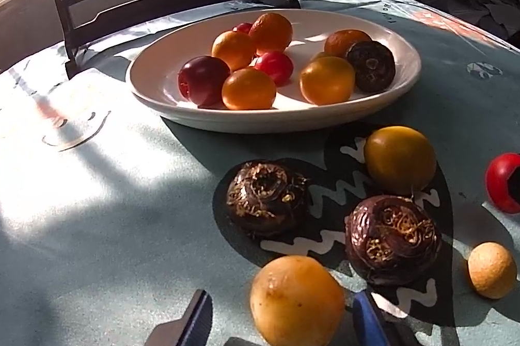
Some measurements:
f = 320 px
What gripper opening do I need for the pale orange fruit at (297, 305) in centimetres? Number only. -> 3.7
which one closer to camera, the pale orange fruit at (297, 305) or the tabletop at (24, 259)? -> pale orange fruit
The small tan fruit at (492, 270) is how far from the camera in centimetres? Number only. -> 12.1
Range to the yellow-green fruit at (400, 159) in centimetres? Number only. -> 15.7
